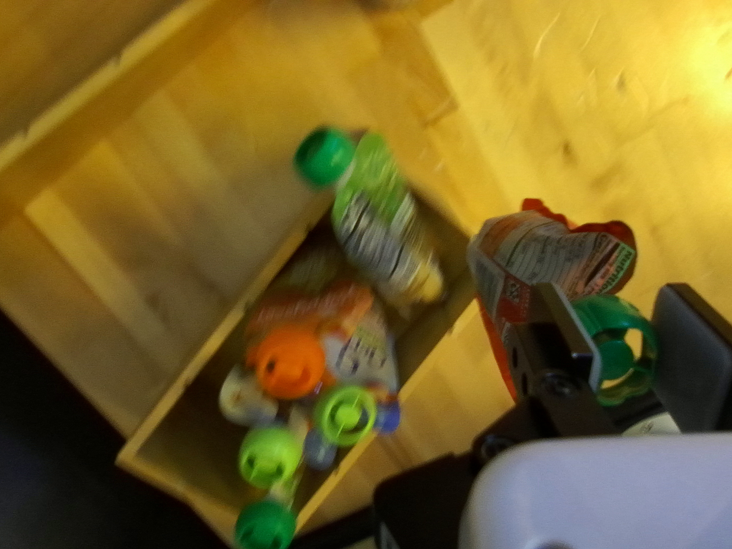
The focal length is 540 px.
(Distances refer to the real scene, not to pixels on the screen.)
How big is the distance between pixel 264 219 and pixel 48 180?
0.147 meters

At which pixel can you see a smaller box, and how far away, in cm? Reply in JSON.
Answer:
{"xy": [204, 355], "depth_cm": 34.0}

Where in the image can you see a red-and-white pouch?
(547, 254)

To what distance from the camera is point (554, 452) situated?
7.8cm

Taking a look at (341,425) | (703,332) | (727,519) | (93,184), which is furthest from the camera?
(93,184)

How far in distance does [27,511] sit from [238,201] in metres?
0.388

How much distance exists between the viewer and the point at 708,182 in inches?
15.01

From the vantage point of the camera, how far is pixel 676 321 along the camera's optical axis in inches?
4.94

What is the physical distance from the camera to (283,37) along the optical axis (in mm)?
360

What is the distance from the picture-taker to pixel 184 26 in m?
0.298

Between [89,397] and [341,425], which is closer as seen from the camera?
[341,425]

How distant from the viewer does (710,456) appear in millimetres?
75

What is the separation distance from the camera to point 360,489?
0.500 m

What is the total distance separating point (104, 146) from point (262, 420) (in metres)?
0.228

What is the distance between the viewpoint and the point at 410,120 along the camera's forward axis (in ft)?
1.230

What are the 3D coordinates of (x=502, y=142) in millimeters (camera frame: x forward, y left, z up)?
(378, -97, 93)

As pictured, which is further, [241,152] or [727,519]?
[241,152]

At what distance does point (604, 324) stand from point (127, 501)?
2.127 feet

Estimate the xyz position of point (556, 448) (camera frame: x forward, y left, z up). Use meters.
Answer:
(0.079, -0.029, -0.026)
